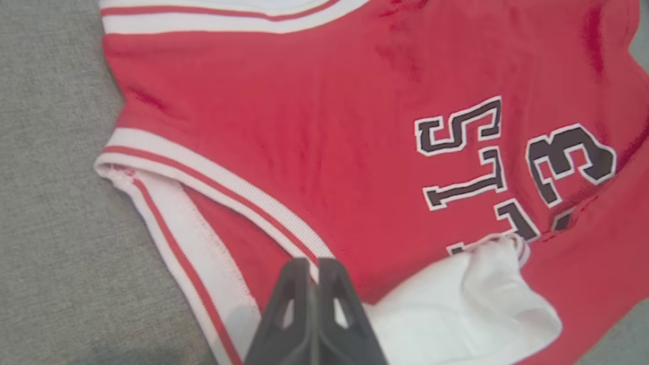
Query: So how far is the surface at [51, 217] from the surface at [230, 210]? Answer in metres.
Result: I'd say 0.062 metres.
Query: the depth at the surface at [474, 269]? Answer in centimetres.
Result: 15.9 centimetres or so.
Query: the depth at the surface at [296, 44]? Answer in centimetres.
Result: Depth: 22.1 centimetres.
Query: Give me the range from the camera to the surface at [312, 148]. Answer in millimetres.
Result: Somewhere near 199 millimetres.
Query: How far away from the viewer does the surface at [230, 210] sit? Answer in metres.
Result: Roughly 0.173 metres.
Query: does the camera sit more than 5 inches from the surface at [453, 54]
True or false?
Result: True
